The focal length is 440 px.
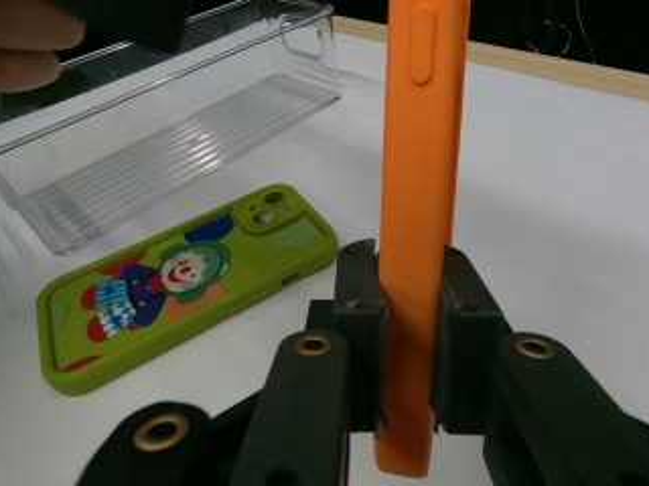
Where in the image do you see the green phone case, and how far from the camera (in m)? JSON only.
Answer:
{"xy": [183, 290], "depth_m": 0.229}

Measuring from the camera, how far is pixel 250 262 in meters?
0.24

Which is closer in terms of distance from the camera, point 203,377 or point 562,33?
point 203,377

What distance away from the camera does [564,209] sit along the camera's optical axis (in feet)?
0.80

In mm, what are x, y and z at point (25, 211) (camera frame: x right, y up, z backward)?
(-184, 19, -283)

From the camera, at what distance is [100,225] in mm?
300

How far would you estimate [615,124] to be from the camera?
0.30 meters

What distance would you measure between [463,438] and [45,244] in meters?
0.27

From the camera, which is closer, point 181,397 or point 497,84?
point 181,397

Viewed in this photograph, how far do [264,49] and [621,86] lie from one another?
1.032 feet

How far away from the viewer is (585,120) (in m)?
0.30

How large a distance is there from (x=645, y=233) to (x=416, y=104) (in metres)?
0.22

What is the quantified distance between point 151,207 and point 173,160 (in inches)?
2.28

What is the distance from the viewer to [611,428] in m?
0.05

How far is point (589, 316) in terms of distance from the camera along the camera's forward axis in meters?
0.19

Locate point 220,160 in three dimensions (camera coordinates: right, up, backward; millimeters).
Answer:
(-78, 62, -340)

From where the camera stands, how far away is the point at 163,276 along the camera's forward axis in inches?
9.46
